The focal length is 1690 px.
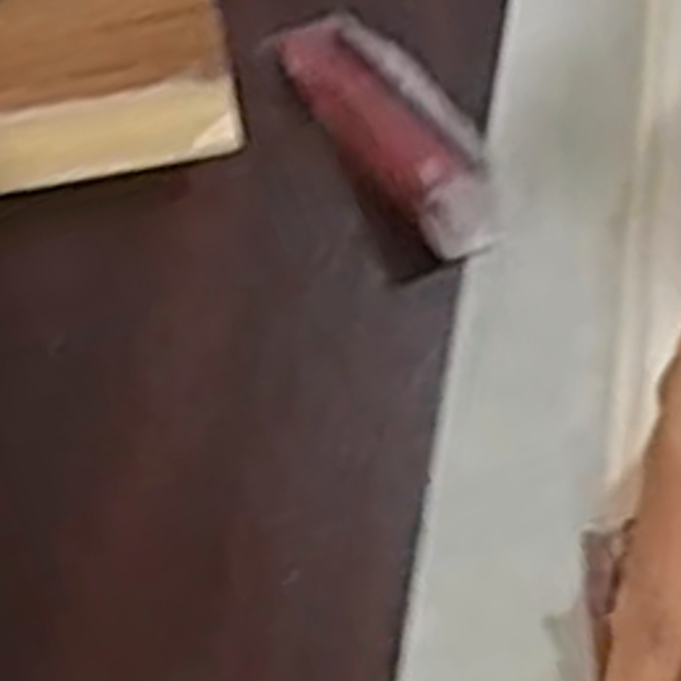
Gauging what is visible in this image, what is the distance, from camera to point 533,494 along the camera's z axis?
490 mm

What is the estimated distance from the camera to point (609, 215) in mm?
529

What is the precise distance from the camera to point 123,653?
477 mm

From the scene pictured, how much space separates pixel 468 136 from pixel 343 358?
8.5cm

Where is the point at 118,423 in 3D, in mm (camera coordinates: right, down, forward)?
(-67, 25, 512)

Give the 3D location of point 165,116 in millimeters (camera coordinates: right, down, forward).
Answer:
(-56, -71, 533)

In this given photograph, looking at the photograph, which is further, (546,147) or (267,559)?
(546,147)

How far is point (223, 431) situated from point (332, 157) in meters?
0.10

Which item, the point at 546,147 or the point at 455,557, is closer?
the point at 455,557

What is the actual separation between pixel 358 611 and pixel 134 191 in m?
0.16

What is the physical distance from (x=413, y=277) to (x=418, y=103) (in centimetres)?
6.0

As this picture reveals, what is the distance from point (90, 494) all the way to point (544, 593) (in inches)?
5.29

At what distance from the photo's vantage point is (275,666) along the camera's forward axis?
0.47m

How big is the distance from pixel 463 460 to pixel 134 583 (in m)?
0.10

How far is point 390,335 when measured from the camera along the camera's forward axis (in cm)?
51.6

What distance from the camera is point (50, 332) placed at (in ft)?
1.73

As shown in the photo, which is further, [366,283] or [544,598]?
[366,283]

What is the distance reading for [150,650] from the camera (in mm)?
477

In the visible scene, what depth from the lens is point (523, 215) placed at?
528mm

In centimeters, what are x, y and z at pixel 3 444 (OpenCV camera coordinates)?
(-10.1, 3.1, 51.0)

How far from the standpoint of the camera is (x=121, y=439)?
1.669 feet
